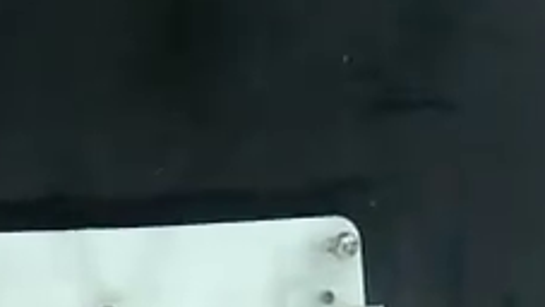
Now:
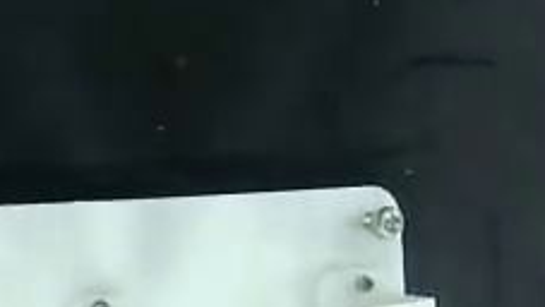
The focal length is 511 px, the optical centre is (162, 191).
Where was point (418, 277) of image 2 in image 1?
[381, 290]
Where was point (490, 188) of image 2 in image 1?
[450, 213]
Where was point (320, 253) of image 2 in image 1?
[288, 270]
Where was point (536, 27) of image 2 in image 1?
[499, 65]
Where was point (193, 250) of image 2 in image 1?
[182, 267]
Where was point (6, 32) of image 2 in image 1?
[30, 88]
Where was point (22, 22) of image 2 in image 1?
[44, 80]
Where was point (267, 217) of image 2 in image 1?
[244, 240]
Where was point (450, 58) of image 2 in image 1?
[411, 100]
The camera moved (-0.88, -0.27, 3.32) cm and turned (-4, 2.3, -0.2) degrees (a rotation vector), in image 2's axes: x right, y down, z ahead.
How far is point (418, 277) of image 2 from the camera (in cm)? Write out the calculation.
Same point in image 1: (381, 290)
Lens distortion: too large to triangulate
Depth ~ 15.1 cm
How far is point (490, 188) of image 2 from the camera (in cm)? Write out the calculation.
Same point in image 1: (450, 213)
Lens distortion: too large to triangulate
Depth ~ 15.7 cm
